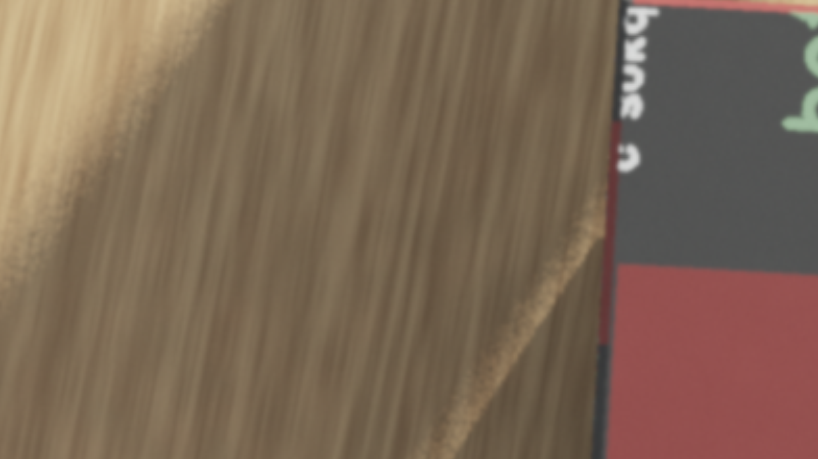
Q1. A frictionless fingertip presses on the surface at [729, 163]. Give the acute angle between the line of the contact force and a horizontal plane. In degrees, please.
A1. 90

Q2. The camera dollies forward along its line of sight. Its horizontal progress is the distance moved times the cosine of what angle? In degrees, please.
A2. 81

